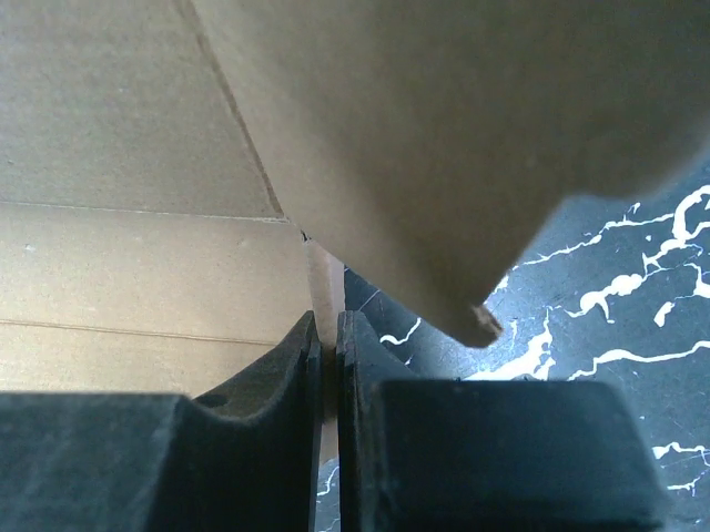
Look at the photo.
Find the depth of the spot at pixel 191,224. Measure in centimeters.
13.9 centimeters.
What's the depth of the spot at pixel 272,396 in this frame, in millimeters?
75 millimeters.
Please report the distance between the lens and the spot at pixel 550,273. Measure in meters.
0.195 meters.
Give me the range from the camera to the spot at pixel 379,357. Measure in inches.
3.9 inches.
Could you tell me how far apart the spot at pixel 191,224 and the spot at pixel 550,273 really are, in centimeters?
15.2 centimeters.
